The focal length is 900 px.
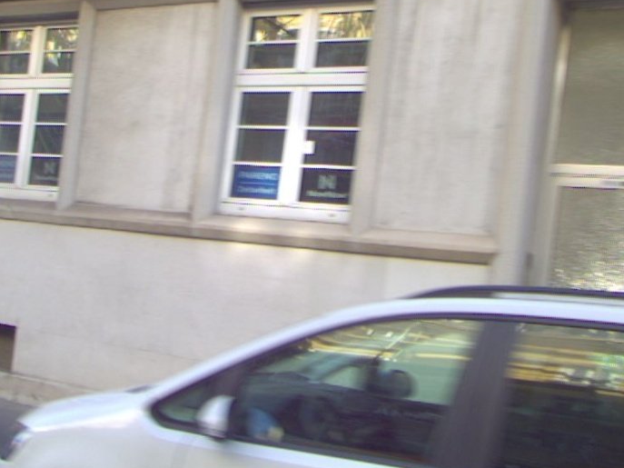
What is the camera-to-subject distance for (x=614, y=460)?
9.27 feet

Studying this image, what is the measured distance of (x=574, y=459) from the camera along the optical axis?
9.53ft

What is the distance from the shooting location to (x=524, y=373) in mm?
3060

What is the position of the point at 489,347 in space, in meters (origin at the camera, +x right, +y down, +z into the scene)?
(0.60, 0.37, 3.11)

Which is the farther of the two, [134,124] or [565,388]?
[134,124]

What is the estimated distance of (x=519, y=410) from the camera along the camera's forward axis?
3037 mm

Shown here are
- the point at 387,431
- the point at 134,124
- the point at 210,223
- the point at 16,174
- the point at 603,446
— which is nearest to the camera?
the point at 603,446

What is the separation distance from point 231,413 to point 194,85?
18.2ft

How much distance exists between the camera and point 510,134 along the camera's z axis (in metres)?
7.03

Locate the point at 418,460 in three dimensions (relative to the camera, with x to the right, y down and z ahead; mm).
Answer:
(547, 1136, 4677)

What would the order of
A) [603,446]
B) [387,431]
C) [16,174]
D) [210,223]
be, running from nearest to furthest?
[603,446] → [387,431] → [210,223] → [16,174]

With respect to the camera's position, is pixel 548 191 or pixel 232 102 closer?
pixel 548 191

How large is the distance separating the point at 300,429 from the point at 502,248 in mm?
3662

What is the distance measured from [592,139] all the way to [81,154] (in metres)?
4.74

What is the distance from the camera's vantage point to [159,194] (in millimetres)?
8453

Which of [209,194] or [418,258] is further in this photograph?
[209,194]

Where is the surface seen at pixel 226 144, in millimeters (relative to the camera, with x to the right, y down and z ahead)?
(-806, -785, 8303)

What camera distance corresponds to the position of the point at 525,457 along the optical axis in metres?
2.97

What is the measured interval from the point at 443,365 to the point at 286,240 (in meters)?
4.76

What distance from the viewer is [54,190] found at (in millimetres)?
9203

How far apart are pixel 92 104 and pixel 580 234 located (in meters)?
4.76

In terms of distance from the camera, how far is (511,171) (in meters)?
6.95

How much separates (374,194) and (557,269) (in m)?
1.55
